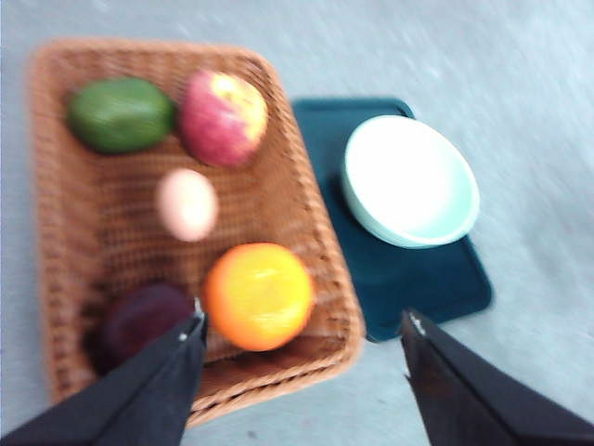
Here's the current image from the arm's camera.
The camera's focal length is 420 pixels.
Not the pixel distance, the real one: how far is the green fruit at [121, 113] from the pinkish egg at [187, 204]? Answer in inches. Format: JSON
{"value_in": 3.3}
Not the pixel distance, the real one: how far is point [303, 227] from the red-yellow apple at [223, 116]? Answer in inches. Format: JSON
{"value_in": 4.3}
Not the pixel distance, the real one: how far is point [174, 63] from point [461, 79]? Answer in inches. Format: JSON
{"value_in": 16.1}
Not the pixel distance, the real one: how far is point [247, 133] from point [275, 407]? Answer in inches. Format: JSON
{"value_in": 8.6}
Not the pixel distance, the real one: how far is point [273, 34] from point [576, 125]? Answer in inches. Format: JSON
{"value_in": 18.9}
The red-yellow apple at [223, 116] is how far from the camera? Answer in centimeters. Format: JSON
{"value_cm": 33.1}
